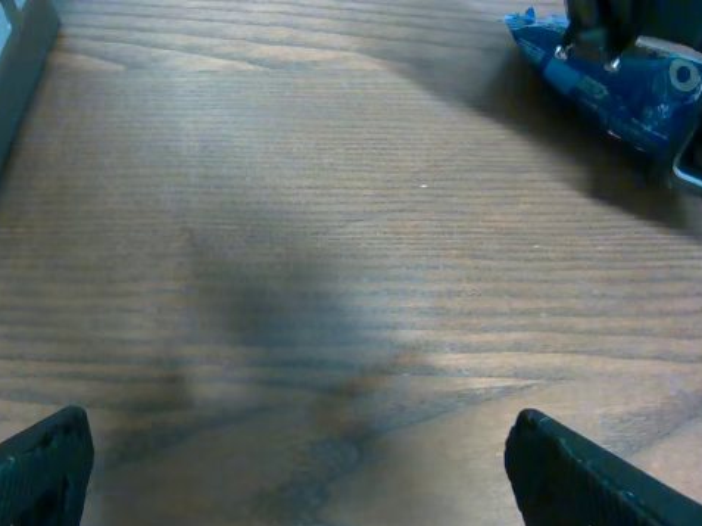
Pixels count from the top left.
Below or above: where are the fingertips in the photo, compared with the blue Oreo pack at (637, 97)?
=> below
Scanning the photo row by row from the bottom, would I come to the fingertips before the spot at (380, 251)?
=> yes
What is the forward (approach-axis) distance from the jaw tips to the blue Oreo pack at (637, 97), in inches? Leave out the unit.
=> 7.1
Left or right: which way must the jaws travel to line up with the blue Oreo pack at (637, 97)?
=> right
